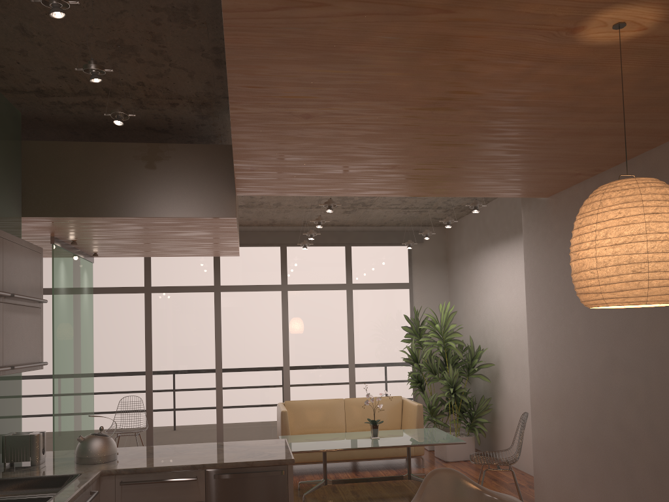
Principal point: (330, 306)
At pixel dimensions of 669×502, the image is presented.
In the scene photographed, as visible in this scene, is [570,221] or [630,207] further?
[570,221]

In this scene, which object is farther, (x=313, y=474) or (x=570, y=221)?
(x=313, y=474)

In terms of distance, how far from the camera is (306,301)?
895cm

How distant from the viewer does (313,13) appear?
1.98 m

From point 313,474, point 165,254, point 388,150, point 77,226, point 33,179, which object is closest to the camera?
point 388,150

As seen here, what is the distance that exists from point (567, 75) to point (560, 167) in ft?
4.98

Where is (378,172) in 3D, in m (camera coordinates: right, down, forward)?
(0.33, -0.92, 3.95)

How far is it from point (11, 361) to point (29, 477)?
0.81 meters

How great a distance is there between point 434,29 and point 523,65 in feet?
1.73

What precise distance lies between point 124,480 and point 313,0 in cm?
294

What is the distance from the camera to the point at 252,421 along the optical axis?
873cm

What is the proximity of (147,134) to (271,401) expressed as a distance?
16.2ft

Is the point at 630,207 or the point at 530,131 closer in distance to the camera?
the point at 630,207

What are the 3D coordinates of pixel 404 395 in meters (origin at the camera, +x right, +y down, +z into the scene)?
(1.16, 1.39, 9.09)

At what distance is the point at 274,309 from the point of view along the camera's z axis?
8872mm

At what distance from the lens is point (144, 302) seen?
339 inches

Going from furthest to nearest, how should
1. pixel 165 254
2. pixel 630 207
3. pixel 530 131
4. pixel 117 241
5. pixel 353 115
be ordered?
pixel 165 254, pixel 117 241, pixel 530 131, pixel 353 115, pixel 630 207

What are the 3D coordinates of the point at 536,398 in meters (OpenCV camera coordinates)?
(1.82, 0.81, 5.11)

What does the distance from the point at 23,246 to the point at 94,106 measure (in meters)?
1.45

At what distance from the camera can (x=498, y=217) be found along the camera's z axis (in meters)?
7.43

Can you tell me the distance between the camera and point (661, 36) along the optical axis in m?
2.21

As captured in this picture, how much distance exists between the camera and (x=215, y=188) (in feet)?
14.6

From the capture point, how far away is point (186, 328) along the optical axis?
8667 mm
